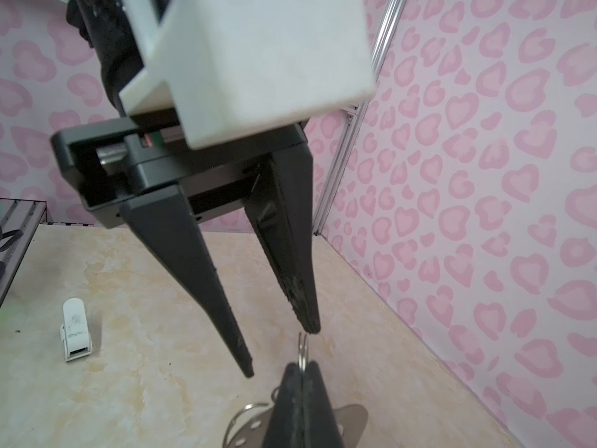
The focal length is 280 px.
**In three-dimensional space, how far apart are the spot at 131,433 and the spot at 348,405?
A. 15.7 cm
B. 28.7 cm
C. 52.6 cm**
B. 28.7 cm

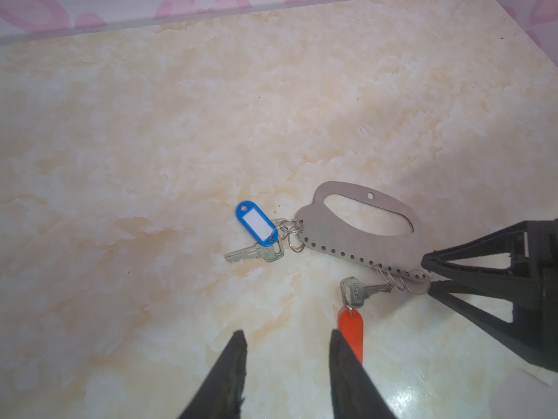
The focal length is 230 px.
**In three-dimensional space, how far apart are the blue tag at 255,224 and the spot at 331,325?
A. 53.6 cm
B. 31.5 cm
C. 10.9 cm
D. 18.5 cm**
C. 10.9 cm

